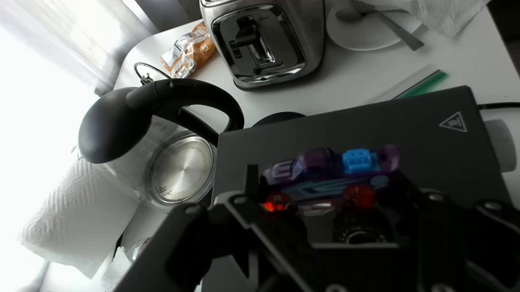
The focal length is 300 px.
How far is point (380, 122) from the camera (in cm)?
22.3
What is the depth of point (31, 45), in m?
0.613
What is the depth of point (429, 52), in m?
0.459
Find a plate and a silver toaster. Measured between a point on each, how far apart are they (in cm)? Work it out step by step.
Plate: at (363, 35), depth ≈ 51.7 cm
Silver toaster: at (268, 33), depth ≈ 44.7 cm
Difference in the image plane ≈ 16.9 cm
Depth difference = 51.7 - 44.7 = 7.0 cm
Straight-line distance = sqrt(difference in the image plane^2 + depth difference^2) = sqrt(16.9^2 + 7.0^2) = 18.3 cm
